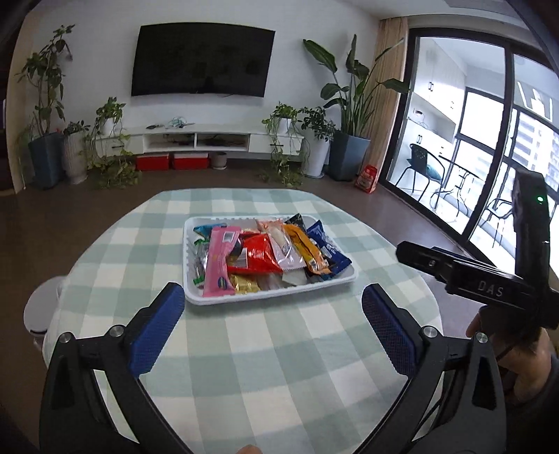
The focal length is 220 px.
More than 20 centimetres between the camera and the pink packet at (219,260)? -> Yes
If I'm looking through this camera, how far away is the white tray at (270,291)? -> Roughly 31 centimetres
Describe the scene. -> A black two-jawed gripper is held over a table with a pale green and white checked cloth, where a white tray holds colourful packets. Behind it are a wall-mounted TV, a low white cabinet and several potted plants. On the right, a hand holds another black gripper in front of large glass doors.
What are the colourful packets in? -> A white tray
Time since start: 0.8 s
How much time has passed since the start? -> 0.8 s
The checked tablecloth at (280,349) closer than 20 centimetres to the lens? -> No
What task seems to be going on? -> A gripper seems to be getting ready to pick up a packet from the table.
